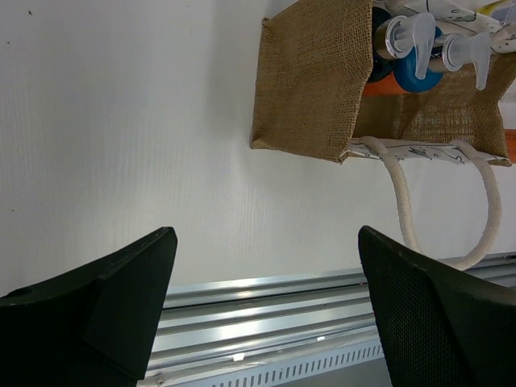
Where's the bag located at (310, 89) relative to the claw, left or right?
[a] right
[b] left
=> a
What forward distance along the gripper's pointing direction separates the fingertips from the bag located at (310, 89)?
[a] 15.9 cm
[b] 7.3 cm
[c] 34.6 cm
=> a
